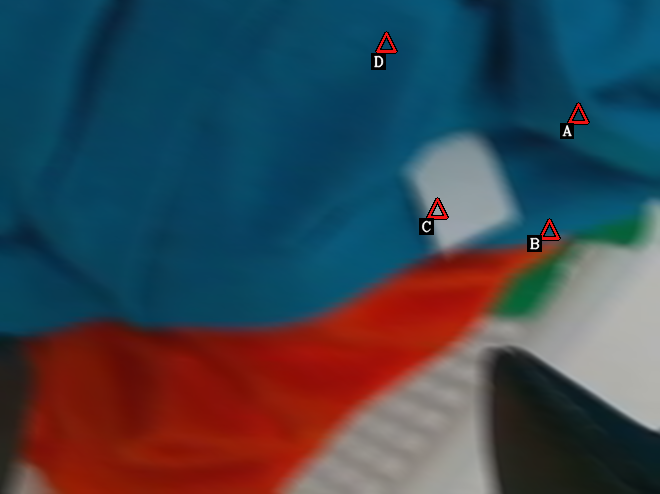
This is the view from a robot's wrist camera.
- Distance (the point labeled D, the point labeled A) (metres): 0.045
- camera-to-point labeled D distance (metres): 0.188
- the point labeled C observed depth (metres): 0.220
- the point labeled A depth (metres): 0.203
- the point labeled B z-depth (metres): 0.238
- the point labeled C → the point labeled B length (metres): 0.035
